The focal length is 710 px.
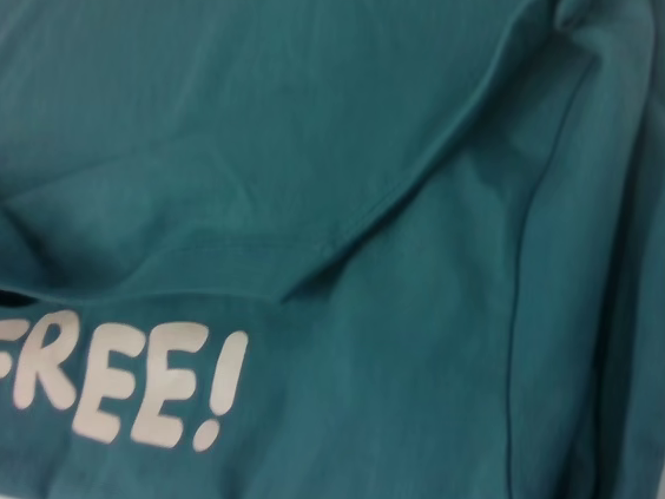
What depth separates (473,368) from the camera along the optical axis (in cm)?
25.0

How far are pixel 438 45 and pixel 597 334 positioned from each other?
0.445 feet

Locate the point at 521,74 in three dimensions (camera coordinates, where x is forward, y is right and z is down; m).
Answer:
(0.274, 0.073, -0.067)

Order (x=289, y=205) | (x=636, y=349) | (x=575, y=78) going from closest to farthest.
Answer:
(x=636, y=349), (x=575, y=78), (x=289, y=205)

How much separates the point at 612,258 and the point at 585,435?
0.194 feet

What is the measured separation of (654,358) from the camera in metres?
0.224

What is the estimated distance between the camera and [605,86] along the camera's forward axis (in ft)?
0.826

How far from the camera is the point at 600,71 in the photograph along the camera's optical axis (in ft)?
0.837

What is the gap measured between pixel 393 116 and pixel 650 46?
101 mm

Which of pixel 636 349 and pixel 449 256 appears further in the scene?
pixel 449 256

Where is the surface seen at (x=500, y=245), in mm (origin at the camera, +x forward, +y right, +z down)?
(257, 61, -1)

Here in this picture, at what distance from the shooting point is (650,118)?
243 mm

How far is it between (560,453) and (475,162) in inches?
4.30

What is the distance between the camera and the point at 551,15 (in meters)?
0.271

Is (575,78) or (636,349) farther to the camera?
(575,78)

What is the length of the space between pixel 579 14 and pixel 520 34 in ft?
0.073

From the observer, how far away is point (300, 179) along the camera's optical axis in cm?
31.0

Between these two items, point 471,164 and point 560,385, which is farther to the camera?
point 471,164

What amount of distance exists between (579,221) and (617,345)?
0.043 m

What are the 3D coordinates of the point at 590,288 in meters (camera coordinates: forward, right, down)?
(0.237, 0.086, 0.013)

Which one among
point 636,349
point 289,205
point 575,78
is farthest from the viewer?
point 289,205

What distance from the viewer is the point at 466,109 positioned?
0.911 ft

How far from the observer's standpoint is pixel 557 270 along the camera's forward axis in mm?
243
